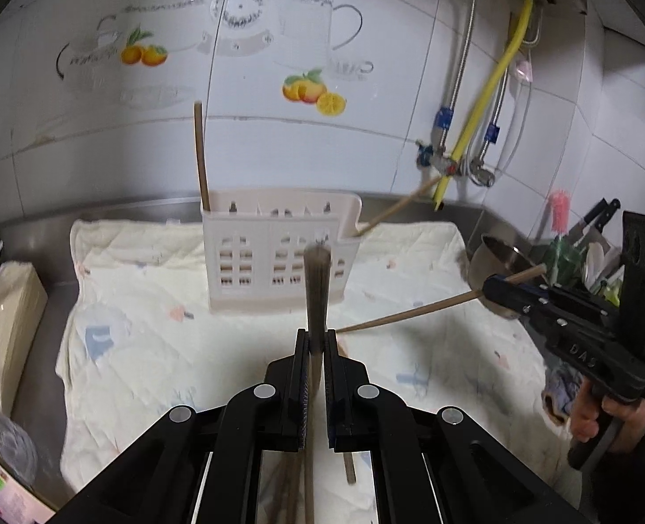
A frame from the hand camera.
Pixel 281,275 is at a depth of 323 millimetres.
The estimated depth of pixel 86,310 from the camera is 251 millimetres.
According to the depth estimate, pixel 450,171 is 420 millimetres from the camera.
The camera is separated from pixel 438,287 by 478 millimetres.
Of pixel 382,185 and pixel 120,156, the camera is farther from pixel 382,185.
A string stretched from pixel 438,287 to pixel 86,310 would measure 573 millimetres.
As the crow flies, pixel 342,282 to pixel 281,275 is 95 millimetres.
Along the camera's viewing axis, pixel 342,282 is 378 millimetres out.
